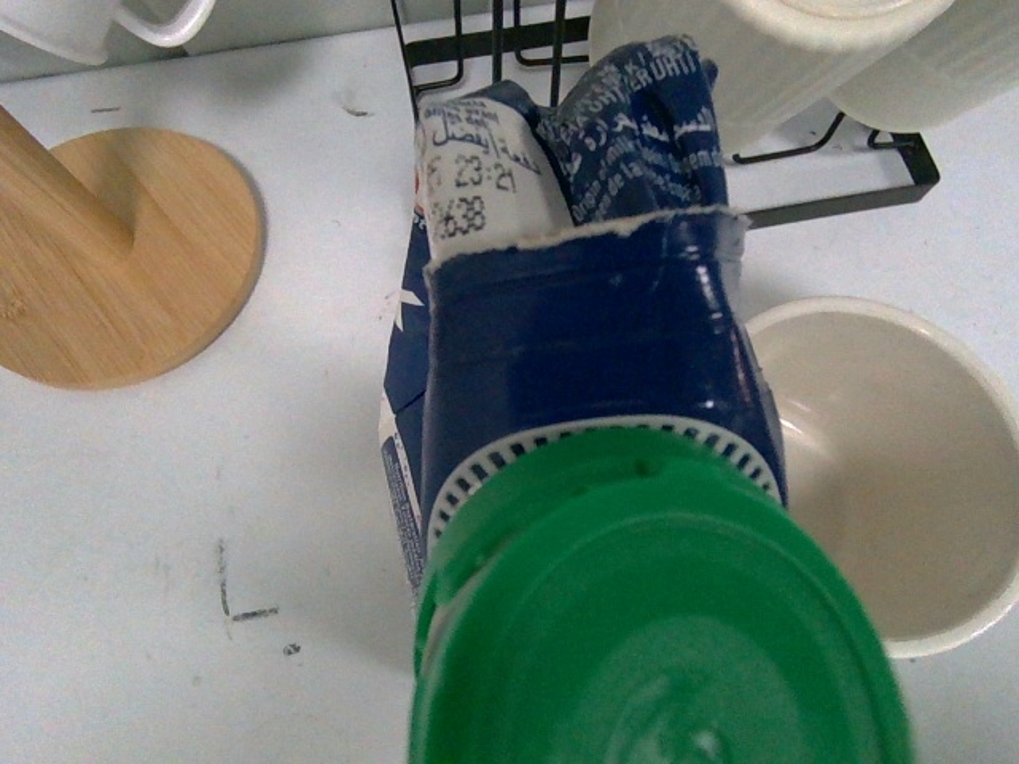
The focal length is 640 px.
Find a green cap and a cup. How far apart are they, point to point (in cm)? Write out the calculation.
Green cap: at (653, 623), depth ≈ 5.8 cm
Cup: at (892, 462), depth ≈ 20.8 cm
Offset in the image plane ≈ 11.3 cm
Depth offset = 20.8 - 5.8 = 15.0 cm
Total distance = √(offset in the image plane² + depth offset²) = √(11.3² + 15.0²) = 18.8 cm
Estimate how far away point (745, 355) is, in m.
0.067
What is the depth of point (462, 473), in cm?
6.9
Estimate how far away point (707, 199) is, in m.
0.065
